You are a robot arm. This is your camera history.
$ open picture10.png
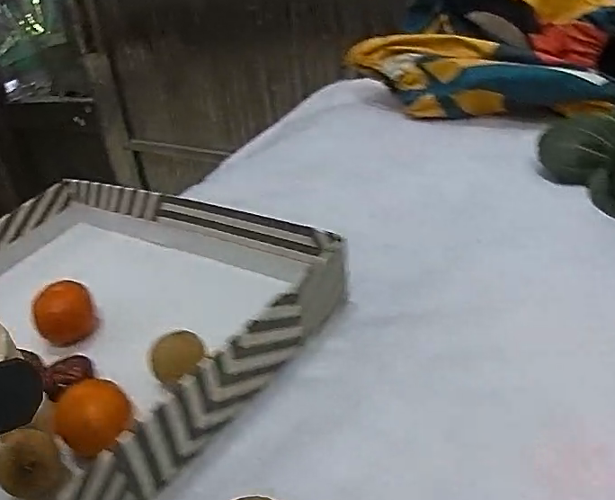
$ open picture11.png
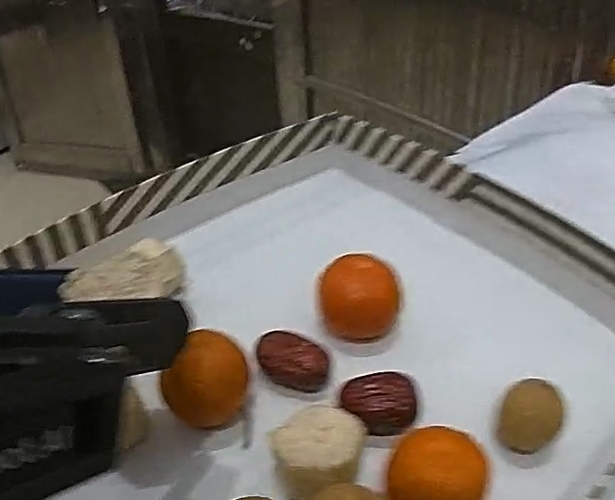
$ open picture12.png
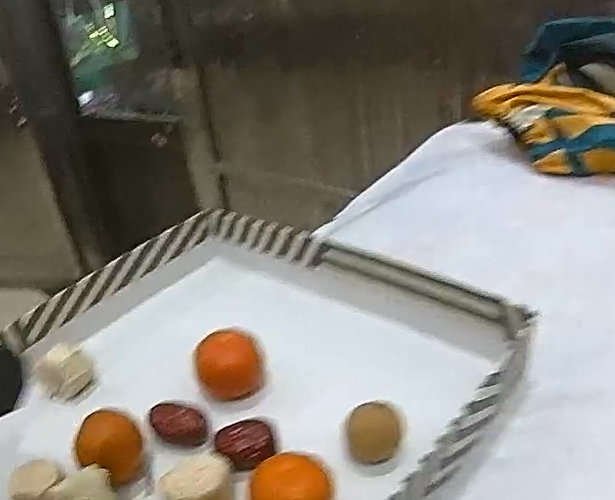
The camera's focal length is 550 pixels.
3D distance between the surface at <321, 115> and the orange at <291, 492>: 855 mm
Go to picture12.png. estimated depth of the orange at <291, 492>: 178 mm
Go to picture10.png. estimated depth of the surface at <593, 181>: 374 mm
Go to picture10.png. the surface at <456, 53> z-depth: 500 mm
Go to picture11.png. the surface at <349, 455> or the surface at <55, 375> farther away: the surface at <349, 455>
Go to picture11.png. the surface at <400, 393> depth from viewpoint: 174 mm
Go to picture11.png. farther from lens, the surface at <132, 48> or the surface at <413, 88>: the surface at <132, 48>
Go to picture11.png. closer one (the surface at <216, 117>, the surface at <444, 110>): the surface at <444, 110>
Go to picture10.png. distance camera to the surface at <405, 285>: 289 mm
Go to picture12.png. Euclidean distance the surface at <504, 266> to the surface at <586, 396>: 120 mm
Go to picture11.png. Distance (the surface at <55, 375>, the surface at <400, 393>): 131 mm
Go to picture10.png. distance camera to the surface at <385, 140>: 466 mm
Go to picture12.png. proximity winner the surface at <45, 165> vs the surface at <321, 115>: the surface at <321, 115>
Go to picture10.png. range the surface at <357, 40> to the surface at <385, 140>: 373 mm
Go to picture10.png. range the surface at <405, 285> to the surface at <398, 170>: 147 mm
